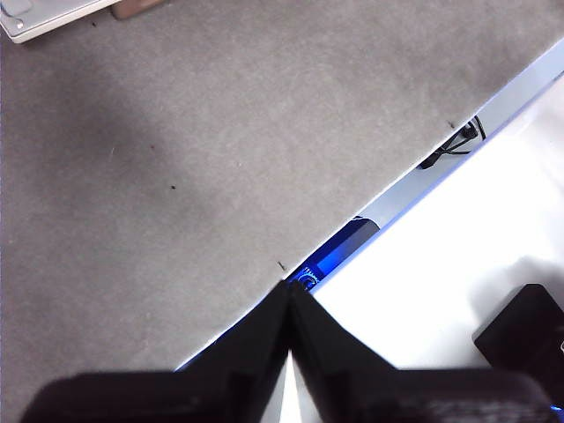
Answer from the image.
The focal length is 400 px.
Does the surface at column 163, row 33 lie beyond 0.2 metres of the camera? Yes
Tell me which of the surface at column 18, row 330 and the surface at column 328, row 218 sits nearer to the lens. The surface at column 18, row 330
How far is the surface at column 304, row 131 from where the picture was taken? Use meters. ~0.352 metres
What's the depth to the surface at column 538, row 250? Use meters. ~0.393 metres
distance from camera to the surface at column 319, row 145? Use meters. ~0.353 metres
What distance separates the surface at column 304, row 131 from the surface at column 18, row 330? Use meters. ~0.263 metres
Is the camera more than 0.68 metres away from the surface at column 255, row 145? No
